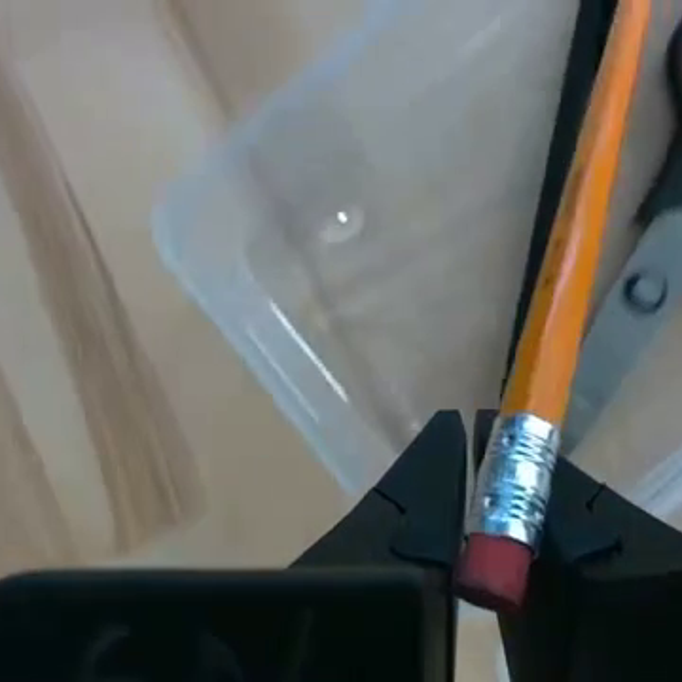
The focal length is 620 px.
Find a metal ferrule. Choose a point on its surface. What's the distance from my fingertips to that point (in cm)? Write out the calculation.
Where the fingertips would meet: pixel (482, 445), depth ≈ 10.9 cm
Metal ferrule: pixel (506, 514), depth ≈ 6.9 cm
Ahead = object depth - fingertip depth = 6.9 - 10.9 = -4.0 cm
Right of the fingertips ≈ -0.1 cm
Down from the fingertips ≈ 0.1 cm
Distance = √(ahead² + right² + down²) = √((-4.0)² + (-0.1)² + 0.1²) = 4.0 cm
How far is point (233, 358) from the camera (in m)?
0.179
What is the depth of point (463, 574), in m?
0.066
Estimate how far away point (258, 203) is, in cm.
18.2
